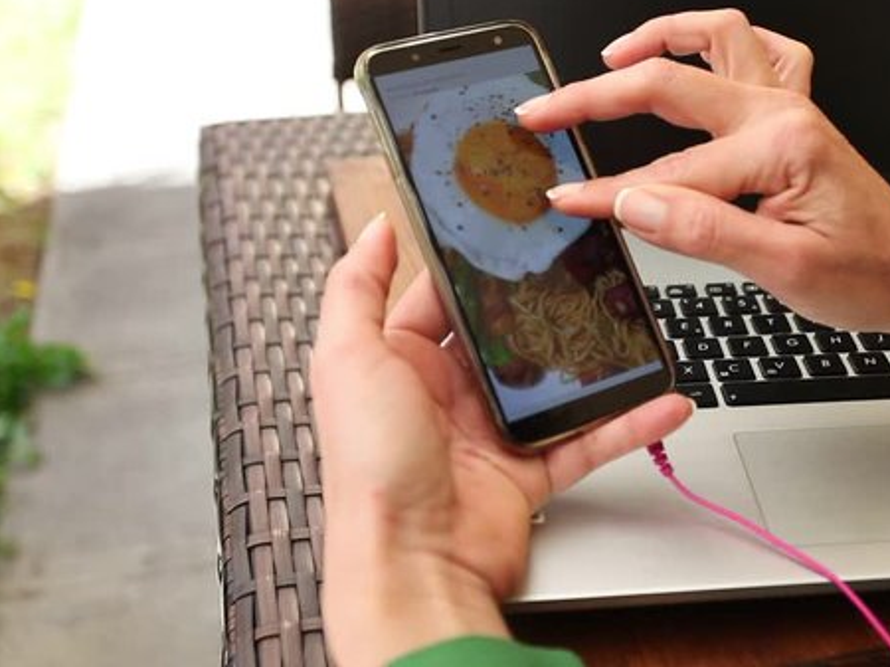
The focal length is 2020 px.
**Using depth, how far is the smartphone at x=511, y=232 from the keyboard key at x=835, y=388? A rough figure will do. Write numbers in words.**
Six inches

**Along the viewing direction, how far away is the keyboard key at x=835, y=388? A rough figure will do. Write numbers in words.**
Thirty-one inches

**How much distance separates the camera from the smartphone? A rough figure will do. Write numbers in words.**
Twenty-eight inches

